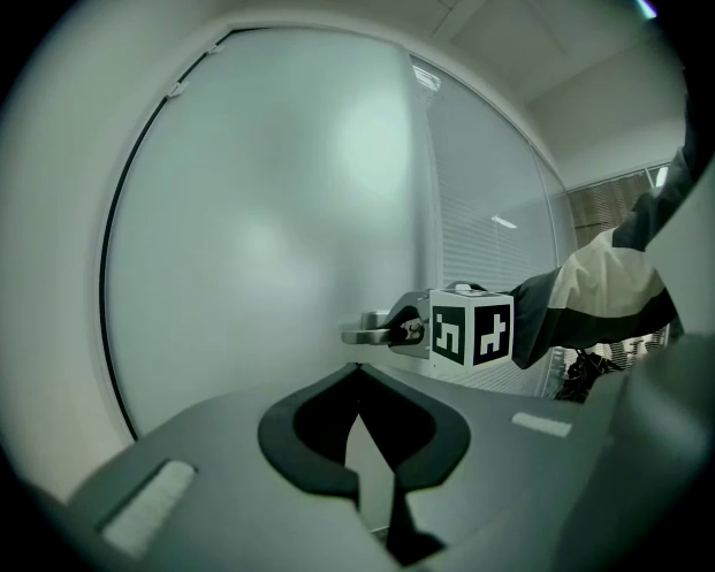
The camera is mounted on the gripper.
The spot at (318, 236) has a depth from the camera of 36.4 cm.
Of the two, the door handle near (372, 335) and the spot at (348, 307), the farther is the spot at (348, 307).
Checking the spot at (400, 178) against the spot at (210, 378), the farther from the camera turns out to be the spot at (400, 178).
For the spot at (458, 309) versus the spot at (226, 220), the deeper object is the spot at (226, 220).
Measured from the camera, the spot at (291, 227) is 34.8 cm away.
